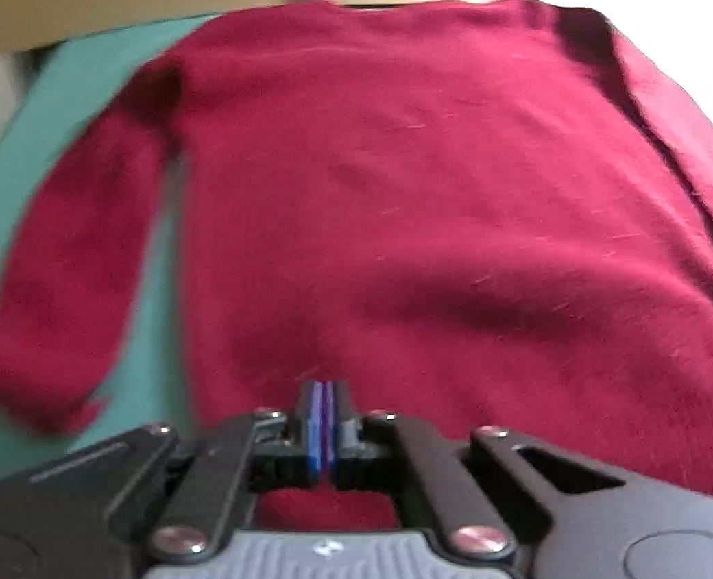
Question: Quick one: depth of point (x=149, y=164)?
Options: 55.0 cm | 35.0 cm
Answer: 35.0 cm

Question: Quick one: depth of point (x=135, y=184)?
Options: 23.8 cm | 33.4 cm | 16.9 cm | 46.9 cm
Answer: 33.4 cm

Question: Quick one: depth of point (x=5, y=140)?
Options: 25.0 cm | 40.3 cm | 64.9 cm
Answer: 40.3 cm

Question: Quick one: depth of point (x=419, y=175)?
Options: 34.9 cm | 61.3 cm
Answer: 34.9 cm

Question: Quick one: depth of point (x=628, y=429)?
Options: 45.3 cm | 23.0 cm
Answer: 23.0 cm

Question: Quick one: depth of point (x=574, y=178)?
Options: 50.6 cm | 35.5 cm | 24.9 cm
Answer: 35.5 cm

